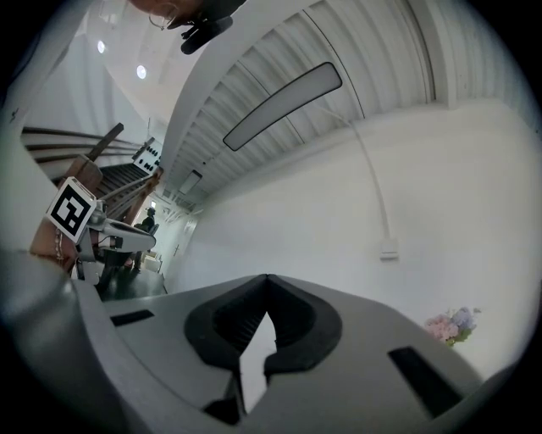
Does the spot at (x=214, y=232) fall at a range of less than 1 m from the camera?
nope

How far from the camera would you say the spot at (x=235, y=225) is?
The spot at (x=235, y=225) sits about 1.53 m away.

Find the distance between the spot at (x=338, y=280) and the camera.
0.57 m, roughly.

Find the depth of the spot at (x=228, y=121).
Approximately 1.40 m.

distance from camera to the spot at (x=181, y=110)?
The spot at (x=181, y=110) sits about 1.11 m away.

